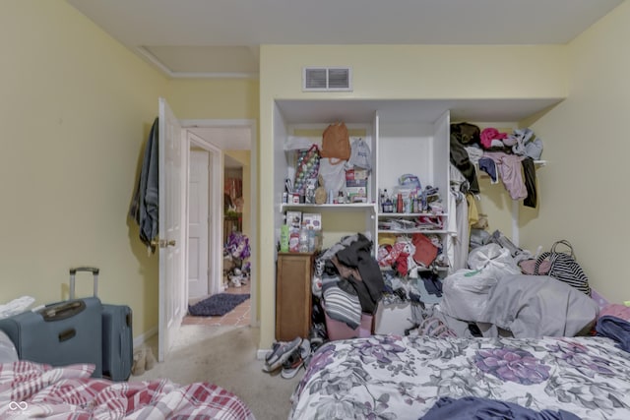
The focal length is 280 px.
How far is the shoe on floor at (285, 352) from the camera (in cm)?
216.4
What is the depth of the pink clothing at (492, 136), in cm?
258.4
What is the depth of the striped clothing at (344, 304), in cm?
222.3
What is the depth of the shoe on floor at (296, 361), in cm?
218.0
